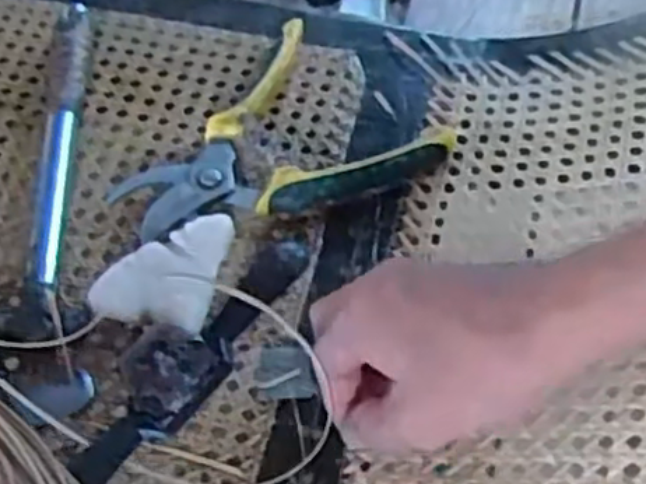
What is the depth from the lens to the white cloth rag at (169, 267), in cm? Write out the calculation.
Edge pixels: (87, 293), (215, 292)
Physical size parallel to the image plane ≈ 6.9 cm
Size in pixels = √((215 - 87)² + (293 - 292)²) = 128 px
Focal length ≈ 920 px
Depth = focal length · physical size / size in pixels = 920 · 6.9 / 128 = 49.6 cm
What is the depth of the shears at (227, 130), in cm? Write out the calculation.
Edge pixels: (108, 201), (298, 20)
Physical size parallel to the image plane ≈ 15.2 cm
Size in pixels = √((298 - 108)² + (201 - 20)²) = 262 px
Depth = focal length · physical size / size in pixels = 920 · 15.2 / 262 = 53.4 cm
